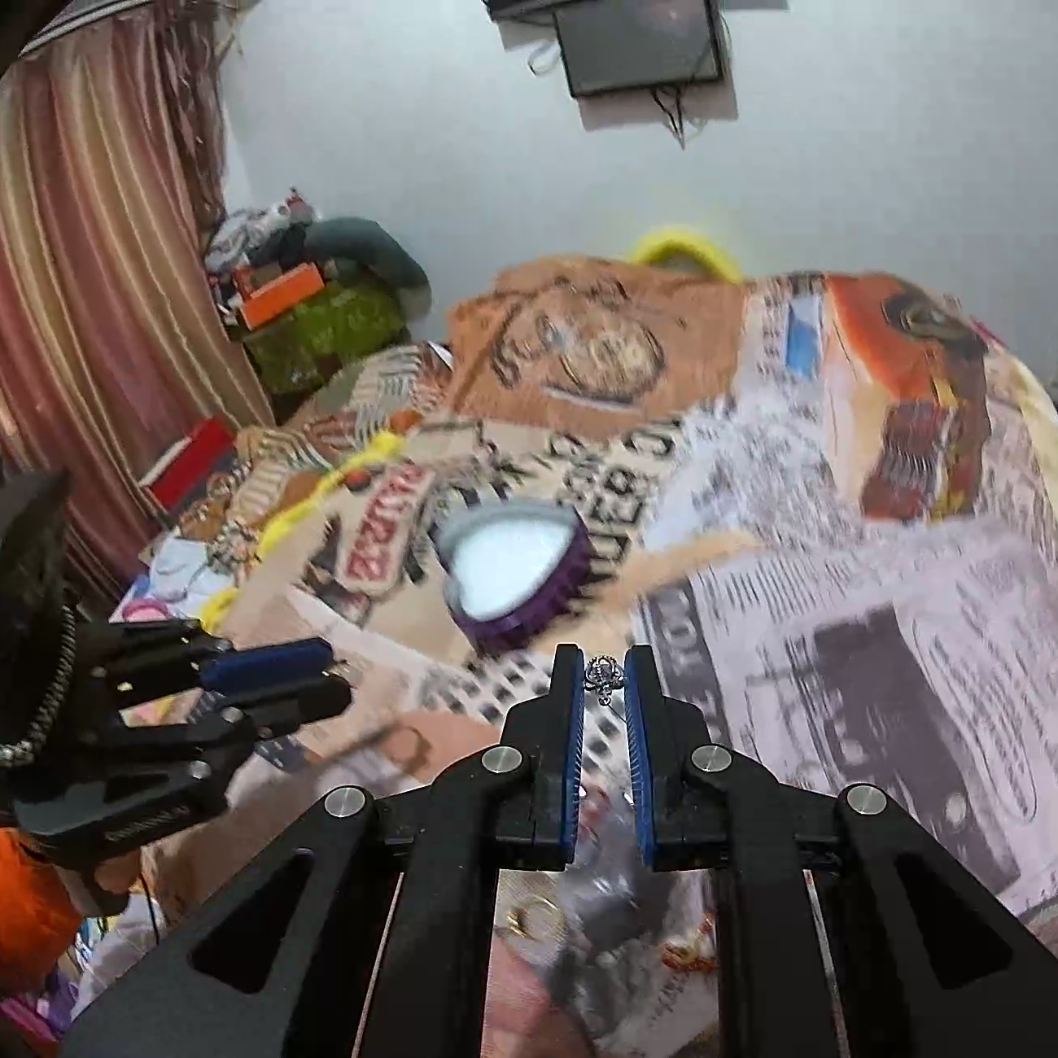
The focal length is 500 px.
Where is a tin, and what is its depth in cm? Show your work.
Pixel: (513, 579)
Edge pixels: (444, 588), (590, 559)
Apparent size = √((590 − 444)² + (588 − 559)²) = 149 px
Actual size ≈ 9.3 cm
Depth = focal length × actual size / apparent size = 500 × 9.3 / 149 = 31.2 cm
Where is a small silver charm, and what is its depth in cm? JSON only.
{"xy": [605, 677], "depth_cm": 12.3}
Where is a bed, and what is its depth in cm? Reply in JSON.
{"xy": [896, 522], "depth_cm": 30.6}
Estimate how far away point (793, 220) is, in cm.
105.0
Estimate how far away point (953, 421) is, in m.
0.419
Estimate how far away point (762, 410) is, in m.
0.409
